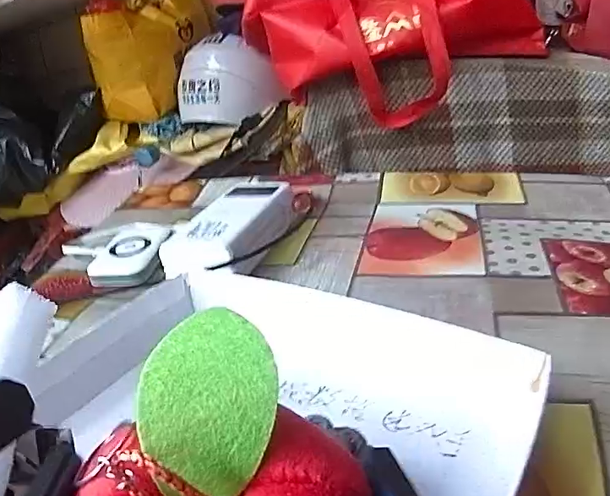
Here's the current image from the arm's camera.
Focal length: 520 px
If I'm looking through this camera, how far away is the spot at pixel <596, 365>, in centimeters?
27.3 centimeters.
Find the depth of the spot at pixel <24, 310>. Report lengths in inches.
6.1 inches.
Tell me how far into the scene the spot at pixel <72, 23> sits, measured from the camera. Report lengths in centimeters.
103.6 centimeters.
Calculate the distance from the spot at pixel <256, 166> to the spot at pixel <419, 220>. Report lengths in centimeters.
40.0 centimeters.
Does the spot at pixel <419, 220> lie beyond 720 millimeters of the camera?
No.
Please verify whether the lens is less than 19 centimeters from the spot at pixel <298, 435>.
Yes.
